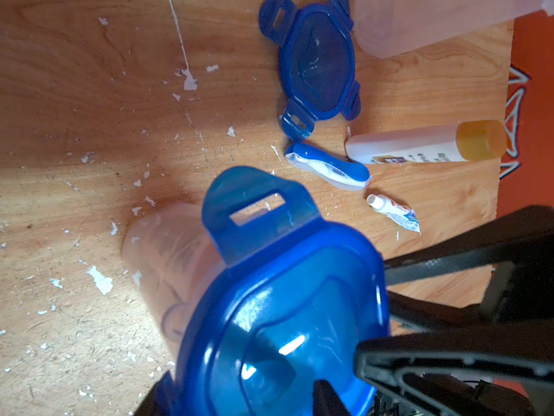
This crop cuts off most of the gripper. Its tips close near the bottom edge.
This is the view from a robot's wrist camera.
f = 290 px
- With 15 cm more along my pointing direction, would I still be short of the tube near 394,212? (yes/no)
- yes
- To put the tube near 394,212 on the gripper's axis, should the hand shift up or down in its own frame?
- down
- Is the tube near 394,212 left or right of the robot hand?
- right
